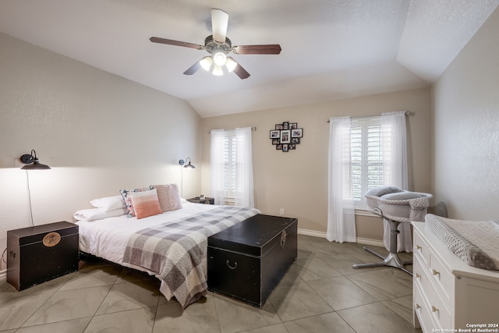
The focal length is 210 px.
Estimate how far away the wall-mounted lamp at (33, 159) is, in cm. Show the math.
Endpoints: (20, 168), (50, 167)
Physical size ~ 35.0 cm
Size in the image = sqrt((50 - 20)**2 + (168 - 167)**2) = 30 px
Distance from the camera = focal length * physical size / size in the image = 210 * 35.0 / 30 = 245.0 cm
